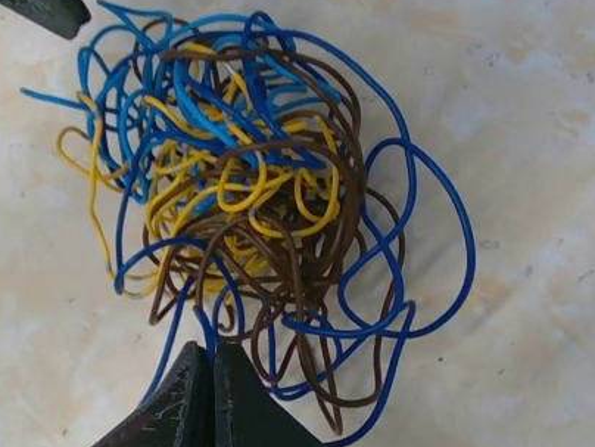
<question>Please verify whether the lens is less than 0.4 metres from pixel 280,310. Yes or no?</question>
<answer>yes</answer>
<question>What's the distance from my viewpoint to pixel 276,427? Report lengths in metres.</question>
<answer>I'd estimate 0.092 metres.</answer>
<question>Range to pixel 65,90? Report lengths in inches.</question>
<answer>Pixel 65,90 sits about 9.6 inches away.</answer>
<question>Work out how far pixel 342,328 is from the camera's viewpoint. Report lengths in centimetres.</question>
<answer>Pixel 342,328 sits about 19.9 centimetres away.</answer>
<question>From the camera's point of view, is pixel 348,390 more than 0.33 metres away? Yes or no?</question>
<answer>no</answer>
